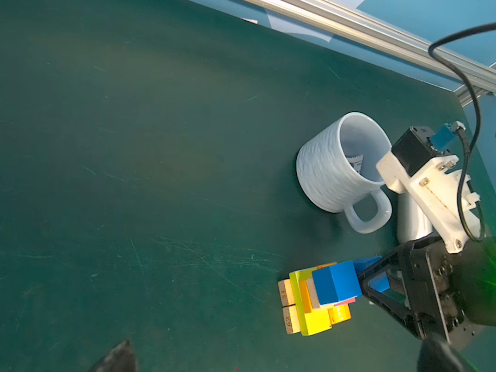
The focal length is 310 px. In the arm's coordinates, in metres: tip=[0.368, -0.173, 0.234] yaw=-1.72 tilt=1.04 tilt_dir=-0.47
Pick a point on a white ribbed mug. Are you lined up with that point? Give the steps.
White ribbed mug: at (339, 164)
Going straight down, the gripper lands at: (153, 355)
Offset right in the image ≈ 0.159 m
Offset up in the image ≈ 0.173 m
Image right, in the arm's axes = (cos(yaw), sin(yaw)) = (cos(-1.72), sin(-1.72)) = (-0.149, -0.989)
Image up, in the arm's axes = (-sin(yaw), cos(yaw)) = (0.989, -0.149)
Move = offset right * image right + offset up * image up = 0.159 * (-0.149, -0.989) + 0.173 * (0.989, -0.149) = (0.147, -0.183) m
Goal = tip + move = (0.368, -0.173) + (0.147, -0.183) = (0.515, -0.356) m
Distance to move = sqrt(0.147^2 + (-0.183)^2) = 0.235 m
Lined up (within 0.02 m)? 0.235 >= 0.02, so no
